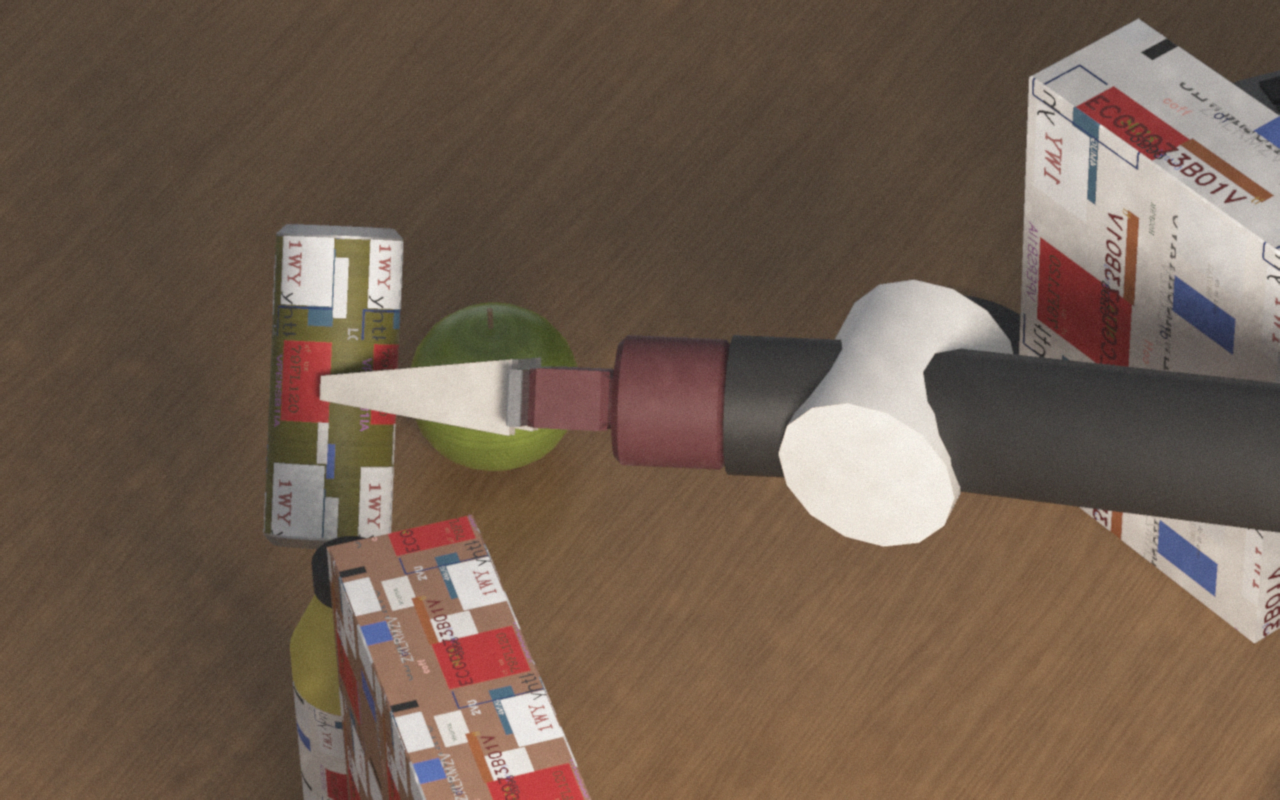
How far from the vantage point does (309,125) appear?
249.5cm

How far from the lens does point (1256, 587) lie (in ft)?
7.197

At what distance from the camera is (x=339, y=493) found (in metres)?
2.128

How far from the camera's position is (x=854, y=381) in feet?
6.853

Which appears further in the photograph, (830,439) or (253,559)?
(253,559)

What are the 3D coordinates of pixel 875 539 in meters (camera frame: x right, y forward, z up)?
(0.097, 2.121, -0.057)

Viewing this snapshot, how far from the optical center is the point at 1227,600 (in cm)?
221.7

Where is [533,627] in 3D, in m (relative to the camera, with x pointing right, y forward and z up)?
(-0.046, 2.233, -0.099)

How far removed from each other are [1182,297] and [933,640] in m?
0.194

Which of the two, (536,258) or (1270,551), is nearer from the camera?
(1270,551)

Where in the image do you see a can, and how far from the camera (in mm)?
[312, 342], 2127 mm

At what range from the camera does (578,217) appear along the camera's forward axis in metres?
2.438

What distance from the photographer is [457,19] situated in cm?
255.5

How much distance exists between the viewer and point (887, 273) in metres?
2.403

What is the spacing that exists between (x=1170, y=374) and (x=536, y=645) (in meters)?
0.334

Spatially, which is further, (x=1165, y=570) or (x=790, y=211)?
(x=790, y=211)

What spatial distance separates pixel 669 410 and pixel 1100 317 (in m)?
0.208

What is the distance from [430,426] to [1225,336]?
0.368 metres
